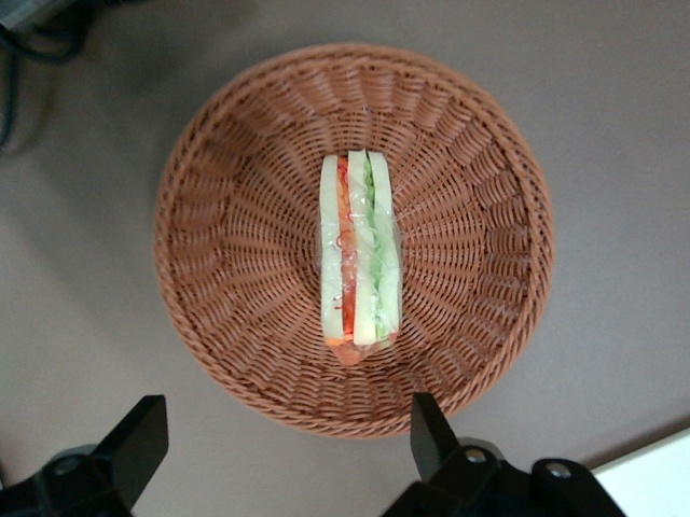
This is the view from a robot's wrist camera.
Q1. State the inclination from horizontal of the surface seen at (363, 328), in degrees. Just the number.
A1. 31

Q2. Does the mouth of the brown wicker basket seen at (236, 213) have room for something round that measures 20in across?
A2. no

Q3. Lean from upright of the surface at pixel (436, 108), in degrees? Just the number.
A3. 37

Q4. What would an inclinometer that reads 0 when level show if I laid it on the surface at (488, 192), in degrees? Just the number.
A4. 63

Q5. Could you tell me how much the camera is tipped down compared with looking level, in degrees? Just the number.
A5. 77

